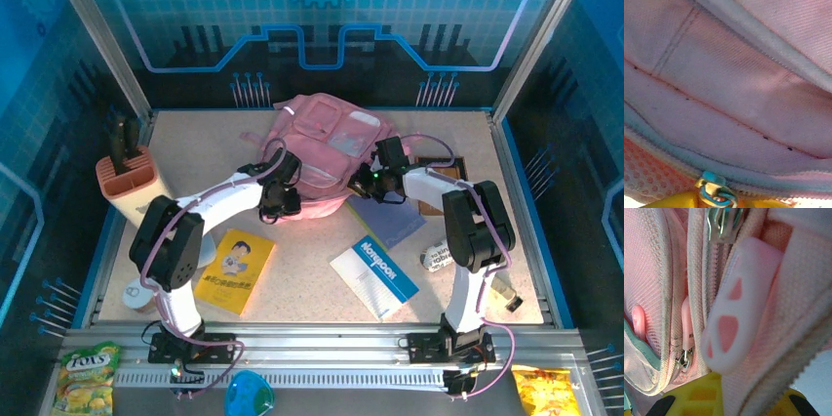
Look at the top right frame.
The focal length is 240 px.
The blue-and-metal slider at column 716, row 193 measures 1.5 cm across.
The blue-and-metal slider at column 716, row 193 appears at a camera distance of 8.1 cm.
